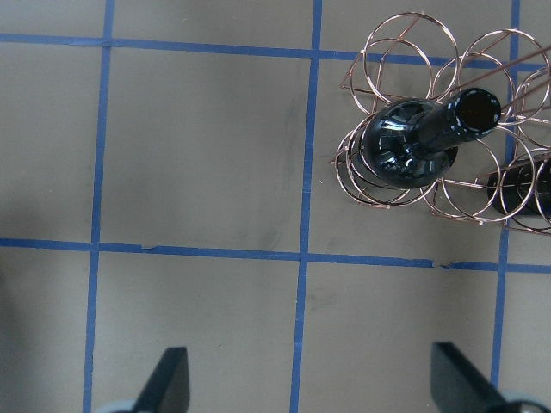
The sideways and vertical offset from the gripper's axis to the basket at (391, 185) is 8 centimetres to the right and 6 centimetres up.
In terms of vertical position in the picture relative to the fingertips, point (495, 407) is further down.
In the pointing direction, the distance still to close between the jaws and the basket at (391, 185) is 17 centimetres.
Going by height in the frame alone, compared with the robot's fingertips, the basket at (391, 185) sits higher.
